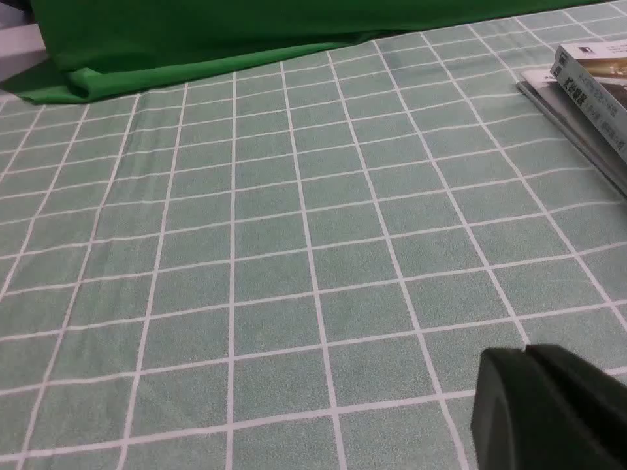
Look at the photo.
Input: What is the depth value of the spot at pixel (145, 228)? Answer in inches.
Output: Roughly 16.5in from the viewpoint.
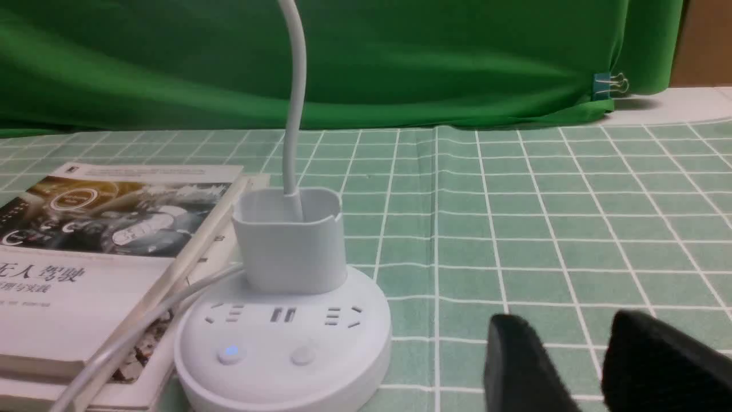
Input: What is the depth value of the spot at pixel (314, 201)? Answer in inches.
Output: Roughly 13.4in from the viewpoint.
